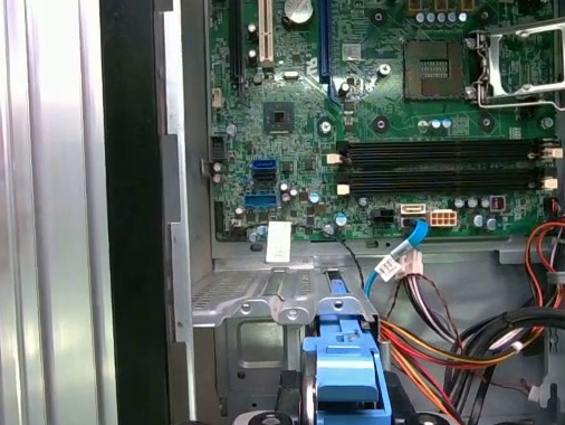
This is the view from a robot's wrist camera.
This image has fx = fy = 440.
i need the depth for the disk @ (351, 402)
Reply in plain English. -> That's 11.8 centimetres.
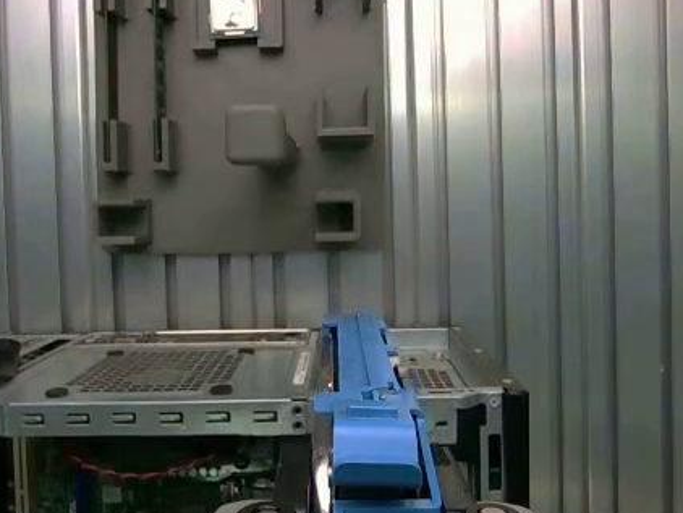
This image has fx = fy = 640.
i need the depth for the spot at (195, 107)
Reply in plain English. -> That's 45.3 centimetres.
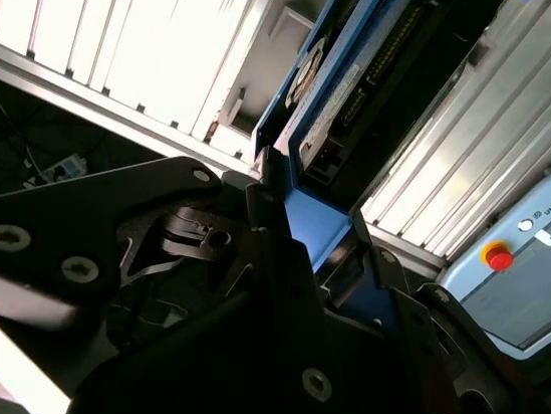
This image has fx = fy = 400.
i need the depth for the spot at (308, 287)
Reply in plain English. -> That's 8.6 centimetres.
